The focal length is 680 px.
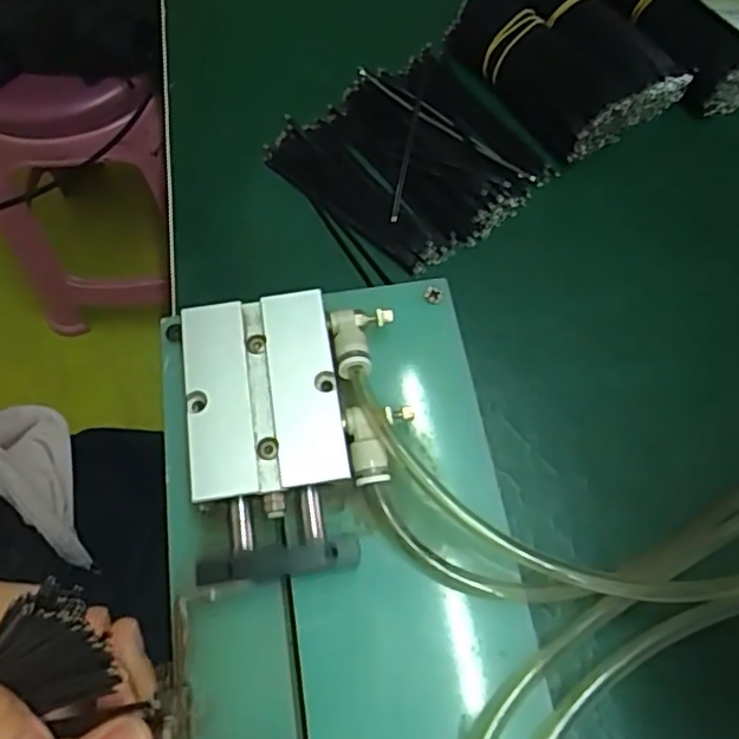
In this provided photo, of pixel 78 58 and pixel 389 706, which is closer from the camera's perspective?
pixel 389 706

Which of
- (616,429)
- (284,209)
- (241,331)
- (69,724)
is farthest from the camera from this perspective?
(284,209)

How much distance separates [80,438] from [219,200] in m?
0.276

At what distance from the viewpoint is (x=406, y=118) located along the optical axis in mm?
320

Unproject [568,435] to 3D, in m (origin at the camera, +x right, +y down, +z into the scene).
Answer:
(0.080, 0.026, 0.283)

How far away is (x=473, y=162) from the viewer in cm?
31.3

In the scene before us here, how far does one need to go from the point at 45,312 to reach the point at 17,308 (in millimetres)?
49

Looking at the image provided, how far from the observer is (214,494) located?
23.3 cm

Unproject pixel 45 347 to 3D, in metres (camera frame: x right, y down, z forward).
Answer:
(-0.531, -0.038, 1.091)

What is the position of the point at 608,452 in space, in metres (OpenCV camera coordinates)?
(0.096, 0.032, 0.283)

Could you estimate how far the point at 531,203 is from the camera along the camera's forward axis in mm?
321

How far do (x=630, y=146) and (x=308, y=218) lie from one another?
165 millimetres

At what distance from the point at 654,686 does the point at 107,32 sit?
706mm

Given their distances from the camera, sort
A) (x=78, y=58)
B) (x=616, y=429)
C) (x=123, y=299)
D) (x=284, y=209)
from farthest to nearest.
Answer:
1. (x=123, y=299)
2. (x=78, y=58)
3. (x=284, y=209)
4. (x=616, y=429)

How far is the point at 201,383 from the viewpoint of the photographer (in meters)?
0.245

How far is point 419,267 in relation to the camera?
305 millimetres

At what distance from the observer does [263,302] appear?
25.9cm

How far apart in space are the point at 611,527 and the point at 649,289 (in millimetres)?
110

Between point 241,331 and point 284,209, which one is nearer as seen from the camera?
point 241,331

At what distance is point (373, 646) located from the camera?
0.239 metres

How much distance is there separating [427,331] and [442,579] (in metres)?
0.094

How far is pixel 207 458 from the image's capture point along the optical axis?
0.776 ft

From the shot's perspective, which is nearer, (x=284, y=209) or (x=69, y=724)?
(x=69, y=724)
